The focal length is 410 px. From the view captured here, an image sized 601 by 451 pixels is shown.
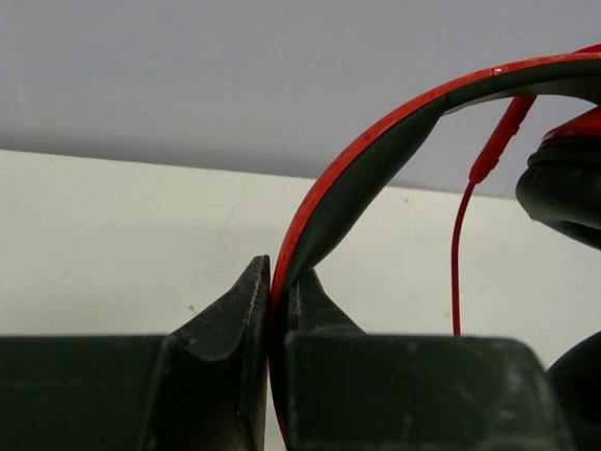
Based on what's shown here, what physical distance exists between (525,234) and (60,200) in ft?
1.846

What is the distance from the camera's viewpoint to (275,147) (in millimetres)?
461

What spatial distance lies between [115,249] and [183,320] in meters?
0.091

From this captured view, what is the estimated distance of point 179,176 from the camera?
437mm

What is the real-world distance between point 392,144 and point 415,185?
0.446 meters

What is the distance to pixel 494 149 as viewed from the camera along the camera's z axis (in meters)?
0.159

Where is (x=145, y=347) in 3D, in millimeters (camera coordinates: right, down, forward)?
(-14, 11, 38)

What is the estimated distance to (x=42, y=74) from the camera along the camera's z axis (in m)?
0.356

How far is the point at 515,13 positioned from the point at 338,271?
293mm

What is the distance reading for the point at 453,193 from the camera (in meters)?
0.565

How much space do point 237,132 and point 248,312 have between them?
370 millimetres

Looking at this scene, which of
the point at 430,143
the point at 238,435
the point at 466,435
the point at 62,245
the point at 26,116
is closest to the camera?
the point at 466,435

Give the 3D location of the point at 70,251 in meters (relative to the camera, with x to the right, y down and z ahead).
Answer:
(-0.199, 0.023, 0.353)

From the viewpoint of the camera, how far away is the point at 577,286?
528mm

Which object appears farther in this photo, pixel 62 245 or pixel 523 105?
pixel 62 245

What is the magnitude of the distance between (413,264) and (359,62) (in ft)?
0.735

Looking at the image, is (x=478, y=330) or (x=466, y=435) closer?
(x=466, y=435)

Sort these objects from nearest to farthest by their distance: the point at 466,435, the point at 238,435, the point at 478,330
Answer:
the point at 466,435 → the point at 238,435 → the point at 478,330

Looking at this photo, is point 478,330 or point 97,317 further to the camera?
point 478,330

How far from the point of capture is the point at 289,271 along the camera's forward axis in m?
0.118

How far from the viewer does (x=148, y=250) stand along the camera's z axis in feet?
1.232

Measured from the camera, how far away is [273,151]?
0.467 meters

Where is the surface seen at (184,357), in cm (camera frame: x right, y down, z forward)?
(-1.1, 1.3, 4.1)
